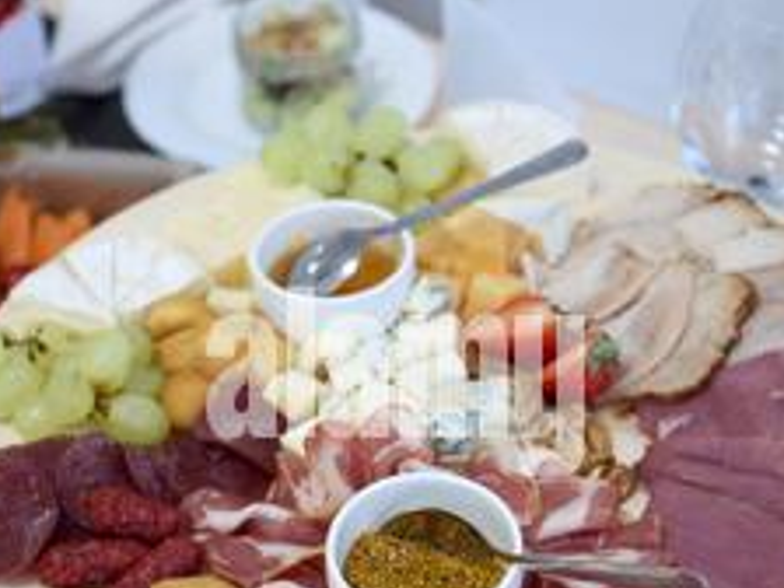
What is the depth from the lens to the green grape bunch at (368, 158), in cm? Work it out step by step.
Edge pixels: (281, 123), (470, 179)
Actual size parallel to the image plane ≈ 16.5 cm
Size in the image = √((470 − 281)² + (179 − 123)²) = 197 px
Focal length ≈ 1480 px
Depth = focal length × actual size ÷ size in the image = 1480 × 16.5 ÷ 197 = 124.0 cm
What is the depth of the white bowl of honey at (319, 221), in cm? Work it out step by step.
Edge pixels: (248, 264), (416, 264)
Actual size parallel to the image plane ≈ 12.9 cm
Size in the image = 416 − 248 = 168 px
Depth = focal length × actual size ÷ size in the image = 1480 × 12.9 ÷ 168 = 113.6 cm
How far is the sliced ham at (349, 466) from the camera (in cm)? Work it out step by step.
Edge pixels: (279, 497), (398, 430)
Actual size parallel to the image plane ≈ 8.9 cm
Size in the image = √((398 − 279)² + (497 − 430)²) = 137 px
Depth = focal length × actual size ÷ size in the image = 1480 × 8.9 ÷ 137 = 96.1 cm
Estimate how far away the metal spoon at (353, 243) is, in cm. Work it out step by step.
Edge pixels: (288, 287), (572, 138)
Actual size parallel to the image plane ≈ 25.0 cm
Size in the image = √((572 − 288)² + (287 − 138)²) = 321 px
Depth = focal length × actual size ÷ size in the image = 1480 × 25.0 ÷ 321 = 115.3 cm
